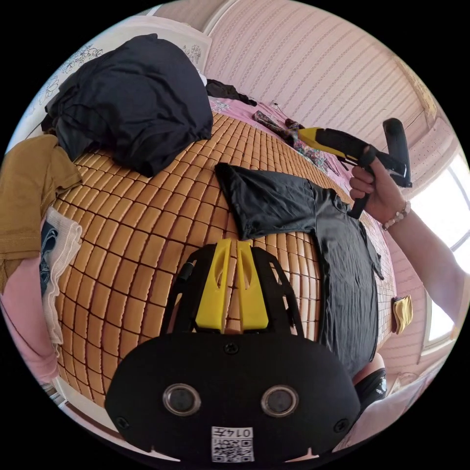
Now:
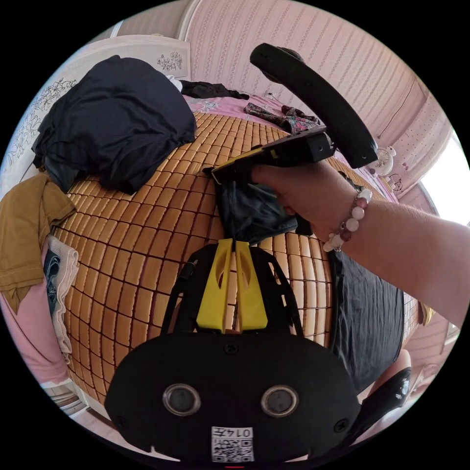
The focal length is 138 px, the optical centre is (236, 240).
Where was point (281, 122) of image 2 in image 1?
[285, 135]
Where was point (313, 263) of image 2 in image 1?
[306, 262]
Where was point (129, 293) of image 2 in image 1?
[144, 275]
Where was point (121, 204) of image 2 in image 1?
[136, 184]
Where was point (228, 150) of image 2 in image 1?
[241, 153]
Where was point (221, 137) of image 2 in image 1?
[234, 140]
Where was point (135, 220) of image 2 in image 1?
[153, 203]
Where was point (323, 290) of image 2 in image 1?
[314, 285]
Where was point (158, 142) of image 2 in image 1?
[179, 132]
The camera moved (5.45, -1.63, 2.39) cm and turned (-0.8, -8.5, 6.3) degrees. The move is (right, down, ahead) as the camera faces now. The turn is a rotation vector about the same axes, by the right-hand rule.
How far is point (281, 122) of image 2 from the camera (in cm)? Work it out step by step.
In image 1: (285, 135)
Lens distortion: too large to triangulate
Depth ≈ 46.6 cm
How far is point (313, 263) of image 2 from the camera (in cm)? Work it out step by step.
In image 1: (306, 262)
Lens distortion: too large to triangulate
Depth ≈ 21.9 cm
